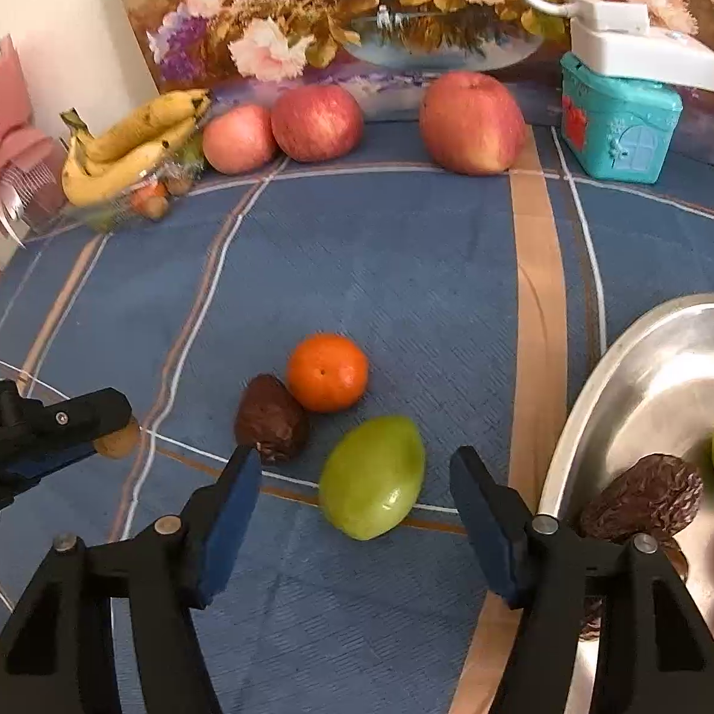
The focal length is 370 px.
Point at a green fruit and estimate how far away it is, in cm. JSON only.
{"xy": [372, 477], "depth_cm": 12.6}
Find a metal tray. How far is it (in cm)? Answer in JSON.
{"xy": [636, 415], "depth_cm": 13.1}
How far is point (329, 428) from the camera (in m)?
0.171
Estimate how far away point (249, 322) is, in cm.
21.2
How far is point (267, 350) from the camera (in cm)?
20.0
